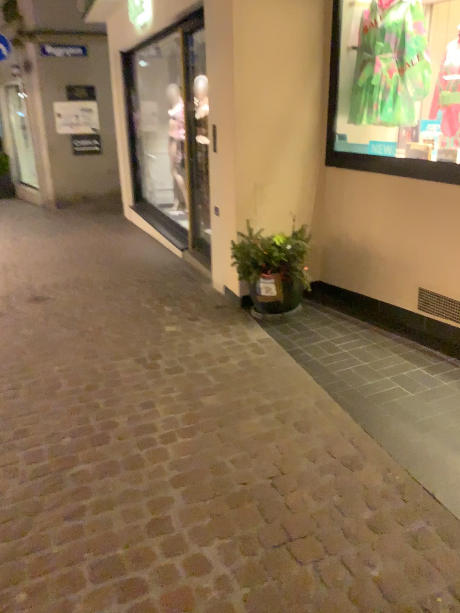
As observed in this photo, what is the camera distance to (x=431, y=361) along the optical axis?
2777mm

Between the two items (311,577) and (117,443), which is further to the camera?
(117,443)

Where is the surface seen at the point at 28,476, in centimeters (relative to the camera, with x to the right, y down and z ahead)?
(-82, 73, 210)

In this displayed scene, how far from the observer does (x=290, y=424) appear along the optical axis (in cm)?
236

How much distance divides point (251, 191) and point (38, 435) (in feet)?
7.31

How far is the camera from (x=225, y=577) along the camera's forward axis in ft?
5.10

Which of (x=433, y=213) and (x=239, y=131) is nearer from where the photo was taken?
(x=433, y=213)

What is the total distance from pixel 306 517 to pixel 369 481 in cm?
31

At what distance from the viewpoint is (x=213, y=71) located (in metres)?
3.46

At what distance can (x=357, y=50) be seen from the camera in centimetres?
347

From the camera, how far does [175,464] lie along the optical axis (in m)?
2.12

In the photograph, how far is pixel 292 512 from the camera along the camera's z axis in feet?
5.92

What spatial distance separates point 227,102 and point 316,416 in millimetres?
2208

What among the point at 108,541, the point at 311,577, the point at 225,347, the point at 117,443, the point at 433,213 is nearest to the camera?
the point at 311,577

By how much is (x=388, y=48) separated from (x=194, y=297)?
2.30 meters

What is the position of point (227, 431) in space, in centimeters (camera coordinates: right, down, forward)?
(-1, 60, 233)

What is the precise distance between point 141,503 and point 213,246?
2.40m

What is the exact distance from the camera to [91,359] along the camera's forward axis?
3.18m

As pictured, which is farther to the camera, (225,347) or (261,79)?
(261,79)

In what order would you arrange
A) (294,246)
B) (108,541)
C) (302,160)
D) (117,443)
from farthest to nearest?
(302,160) > (294,246) > (117,443) > (108,541)

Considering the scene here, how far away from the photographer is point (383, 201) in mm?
3283

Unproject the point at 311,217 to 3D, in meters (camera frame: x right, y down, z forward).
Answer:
(0.64, -0.63, 3.95)

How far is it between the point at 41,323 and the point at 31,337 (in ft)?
0.94
